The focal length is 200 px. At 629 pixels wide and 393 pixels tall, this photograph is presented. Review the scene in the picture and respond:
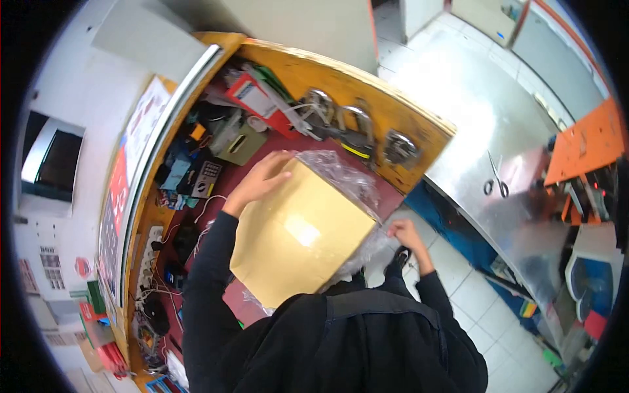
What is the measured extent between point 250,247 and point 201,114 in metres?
0.494

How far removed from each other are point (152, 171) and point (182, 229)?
0.679 m

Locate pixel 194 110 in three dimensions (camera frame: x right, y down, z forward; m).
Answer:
(-0.456, -0.329, 0.555)

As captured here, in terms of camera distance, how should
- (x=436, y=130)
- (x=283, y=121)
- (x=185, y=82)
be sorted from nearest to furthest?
(x=436, y=130), (x=185, y=82), (x=283, y=121)

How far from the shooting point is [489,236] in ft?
1.422

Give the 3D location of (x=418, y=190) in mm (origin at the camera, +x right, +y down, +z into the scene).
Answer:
(582, -69, 1120)

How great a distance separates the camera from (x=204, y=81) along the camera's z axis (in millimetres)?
283

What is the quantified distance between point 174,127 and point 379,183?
1.818 feet

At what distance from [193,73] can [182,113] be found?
0.084 m

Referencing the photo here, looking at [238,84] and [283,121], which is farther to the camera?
[283,121]

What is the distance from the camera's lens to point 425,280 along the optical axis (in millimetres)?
433

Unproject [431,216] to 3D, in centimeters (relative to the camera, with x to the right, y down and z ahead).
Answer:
(66.7, 8.7, 110.2)

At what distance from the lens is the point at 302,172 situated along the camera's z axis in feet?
1.504

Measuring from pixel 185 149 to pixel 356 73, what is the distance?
642mm

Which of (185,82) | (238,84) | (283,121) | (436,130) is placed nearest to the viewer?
(436,130)

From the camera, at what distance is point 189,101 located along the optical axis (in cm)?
28.5

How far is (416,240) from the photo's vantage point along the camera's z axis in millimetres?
478

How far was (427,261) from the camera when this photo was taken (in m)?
0.447

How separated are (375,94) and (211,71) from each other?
305 mm

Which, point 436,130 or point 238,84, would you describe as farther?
point 238,84

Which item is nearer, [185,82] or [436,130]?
[436,130]

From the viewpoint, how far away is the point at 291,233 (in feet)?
1.476

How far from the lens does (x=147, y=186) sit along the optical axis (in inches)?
12.33
